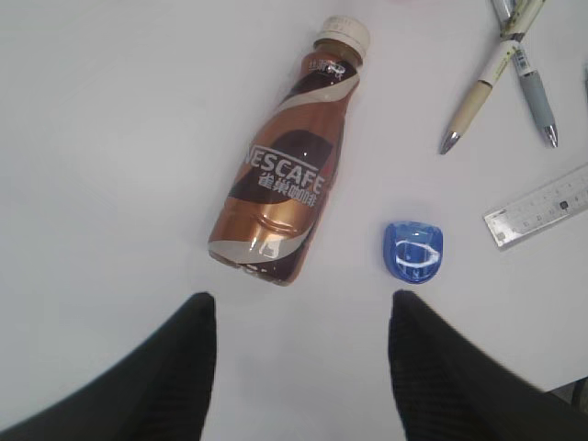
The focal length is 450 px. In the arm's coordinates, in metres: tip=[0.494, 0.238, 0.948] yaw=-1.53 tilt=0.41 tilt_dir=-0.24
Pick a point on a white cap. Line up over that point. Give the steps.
White cap: pixel (340, 28)
Spot straight below the gripper: (271, 268)
Error right in the image ~ 0.041 m
Error up in the image ~ 0.141 m
Image right, in the arm's axes = (cos(yaw), sin(yaw)) = (cos(-1.53), sin(-1.53)) = (0.041, -0.999)
Image up, in the arm's axes = (-sin(yaw), cos(yaw)) = (0.999, 0.041)
Move = error right * image right + error up * image up = 0.041 * (0.041, -0.999) + 0.141 * (0.999, 0.041) = (0.143, -0.035) m
Target = tip + move = (0.494, 0.238) + (0.143, -0.035) = (0.637, 0.203) m
Length of the move = sqrt(0.143**2 + (-0.035)**2) = 0.147 m
Lined up to begin with (within 0.02 m)? 0.147 >= 0.02, so no
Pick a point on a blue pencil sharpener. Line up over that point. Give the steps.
Blue pencil sharpener: pixel (413, 243)
Spot straight below the gripper: (271, 268)
Error right in the image ~ 0.096 m
Error up in the image ~ 0.011 m
Image right, in the arm's axes = (cos(yaw), sin(yaw)) = (cos(-1.53), sin(-1.53)) = (0.041, -0.999)
Image up, in the arm's axes = (-sin(yaw), cos(yaw)) = (0.999, 0.041)
Move = error right * image right + error up * image up = 0.096 * (0.041, -0.999) + 0.011 * (0.999, 0.041) = (0.015, -0.095) m
Target = tip + move = (0.494, 0.238) + (0.015, -0.095) = (0.509, 0.143) m
Length of the move = sqrt(0.015**2 + (-0.095)**2) = 0.096 m
Lined up to begin with (within 0.02 m)? 0.096 >= 0.02, so no
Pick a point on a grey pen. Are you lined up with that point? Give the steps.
Grey pen: pixel (531, 84)
Spot straight below the gripper: (271, 268)
Error right in the image ~ 0.183 m
Error up in the image ~ 0.122 m
Image right, in the arm's axes = (cos(yaw), sin(yaw)) = (cos(-1.53), sin(-1.53)) = (0.041, -0.999)
Image up, in the arm's axes = (-sin(yaw), cos(yaw)) = (0.999, 0.041)
Move = error right * image right + error up * image up = 0.183 * (0.041, -0.999) + 0.122 * (0.999, 0.041) = (0.129, -0.178) m
Target = tip + move = (0.494, 0.238) + (0.129, -0.178) = (0.623, 0.060) m
Length of the move = sqrt(0.129**2 + (-0.178)**2) = 0.220 m
Lined up (within 0.02 m)? 0.220 >= 0.02, so no
